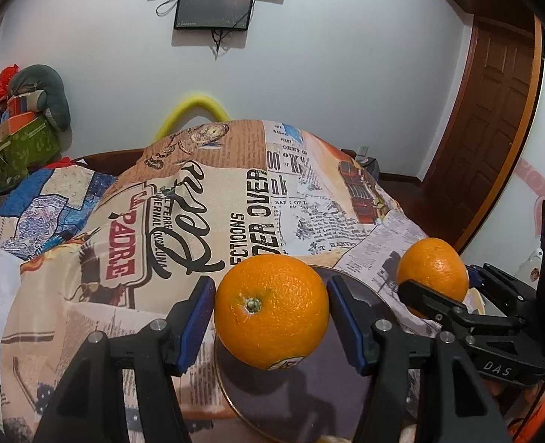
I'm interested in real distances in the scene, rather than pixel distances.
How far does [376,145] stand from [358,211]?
1.588 meters

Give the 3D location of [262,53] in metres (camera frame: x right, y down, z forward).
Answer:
(-0.058, -0.966, 1.061)

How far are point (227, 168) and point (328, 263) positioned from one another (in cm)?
28.0

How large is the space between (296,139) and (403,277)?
510mm

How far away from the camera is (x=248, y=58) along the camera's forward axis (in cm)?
106.6

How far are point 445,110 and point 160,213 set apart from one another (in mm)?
2412

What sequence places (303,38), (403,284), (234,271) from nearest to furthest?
(234,271) → (403,284) → (303,38)

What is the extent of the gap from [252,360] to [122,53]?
1492mm

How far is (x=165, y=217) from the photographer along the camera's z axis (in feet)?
1.073

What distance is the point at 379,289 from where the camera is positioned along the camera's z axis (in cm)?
26.1

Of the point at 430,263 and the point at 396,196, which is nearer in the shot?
the point at 430,263

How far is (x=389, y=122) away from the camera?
1.564 meters

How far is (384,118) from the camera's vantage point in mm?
1529

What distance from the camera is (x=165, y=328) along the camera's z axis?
0.071 meters

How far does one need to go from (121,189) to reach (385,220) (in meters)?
0.556

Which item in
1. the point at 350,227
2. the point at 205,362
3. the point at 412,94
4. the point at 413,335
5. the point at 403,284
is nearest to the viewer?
the point at 413,335

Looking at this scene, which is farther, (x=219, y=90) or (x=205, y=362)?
(x=219, y=90)

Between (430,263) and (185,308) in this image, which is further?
(430,263)

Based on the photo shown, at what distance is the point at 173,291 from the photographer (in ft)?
0.715

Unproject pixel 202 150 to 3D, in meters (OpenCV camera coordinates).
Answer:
(-0.153, -0.155, 0.466)

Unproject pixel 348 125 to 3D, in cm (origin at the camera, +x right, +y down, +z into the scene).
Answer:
(56.3, -71.0, 152.0)

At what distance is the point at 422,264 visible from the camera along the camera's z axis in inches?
5.30

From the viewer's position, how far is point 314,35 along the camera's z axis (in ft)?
3.371
